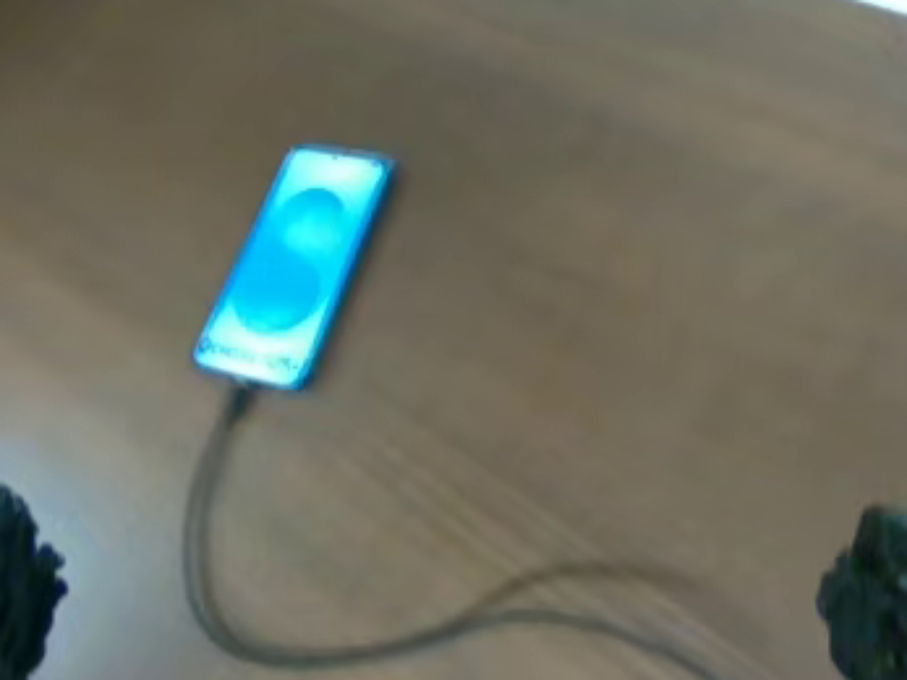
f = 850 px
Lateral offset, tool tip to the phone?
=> left: 104 millimetres
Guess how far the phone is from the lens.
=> 511 millimetres
